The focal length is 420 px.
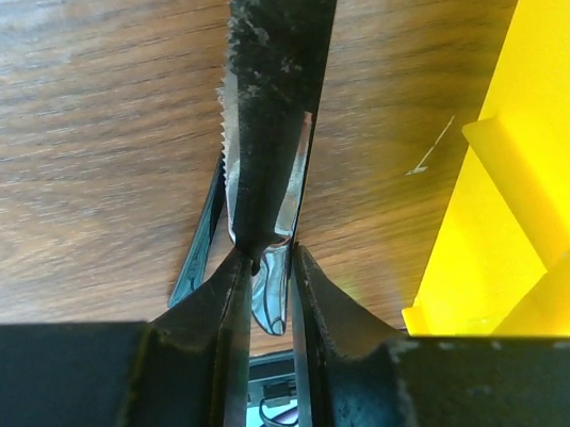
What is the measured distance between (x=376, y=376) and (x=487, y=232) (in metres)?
0.093

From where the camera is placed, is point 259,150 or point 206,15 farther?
point 259,150

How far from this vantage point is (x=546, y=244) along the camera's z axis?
78mm

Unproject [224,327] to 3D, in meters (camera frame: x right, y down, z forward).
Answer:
(-0.011, 0.021, 0.077)

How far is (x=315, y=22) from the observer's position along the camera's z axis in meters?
0.077

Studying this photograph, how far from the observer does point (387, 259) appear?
7.05 inches

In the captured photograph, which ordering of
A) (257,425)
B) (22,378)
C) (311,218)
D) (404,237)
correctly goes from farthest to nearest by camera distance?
(257,425) → (404,237) → (311,218) → (22,378)

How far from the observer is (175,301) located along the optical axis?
0.175 meters

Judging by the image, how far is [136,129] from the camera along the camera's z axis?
0.099 m

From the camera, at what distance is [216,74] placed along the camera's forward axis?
0.090 m

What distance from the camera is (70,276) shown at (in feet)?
0.489

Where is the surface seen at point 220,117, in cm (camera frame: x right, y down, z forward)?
(-1.6, -2.3, 10.0)

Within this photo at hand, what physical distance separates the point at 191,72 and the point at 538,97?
7.0 centimetres

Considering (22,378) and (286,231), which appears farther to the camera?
(286,231)

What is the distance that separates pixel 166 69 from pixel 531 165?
0.255 feet

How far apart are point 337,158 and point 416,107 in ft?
0.082

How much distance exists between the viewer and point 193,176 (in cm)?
11.6

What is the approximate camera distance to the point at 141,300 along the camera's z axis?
175 mm

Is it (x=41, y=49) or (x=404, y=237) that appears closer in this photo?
(x=41, y=49)

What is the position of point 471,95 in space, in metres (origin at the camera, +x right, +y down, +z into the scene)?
(0.048, -0.030, 0.107)

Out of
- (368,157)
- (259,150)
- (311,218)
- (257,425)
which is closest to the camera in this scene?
(259,150)

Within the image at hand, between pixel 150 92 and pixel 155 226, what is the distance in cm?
5.3

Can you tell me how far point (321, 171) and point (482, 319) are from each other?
70mm
